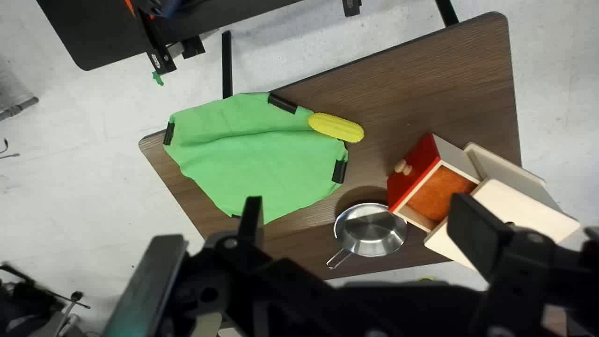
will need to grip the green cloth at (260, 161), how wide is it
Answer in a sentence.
The real-world width of the green cloth at (260, 161) is close to 328 millimetres.
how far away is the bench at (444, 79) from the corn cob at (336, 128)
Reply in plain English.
Straight-line distance, the corn cob at (336, 128) to the bench at (444, 79): 174 millimetres.
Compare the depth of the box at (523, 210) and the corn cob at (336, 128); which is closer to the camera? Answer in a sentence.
Depth-wise, of the box at (523, 210) and the corn cob at (336, 128), the nearer is the box.
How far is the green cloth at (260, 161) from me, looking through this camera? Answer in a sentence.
Relative to the camera, the green cloth at (260, 161) sits at a depth of 632 millimetres.
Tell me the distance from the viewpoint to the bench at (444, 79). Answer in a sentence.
In this image, the depth of the bench at (444, 79) is roughly 505 millimetres.
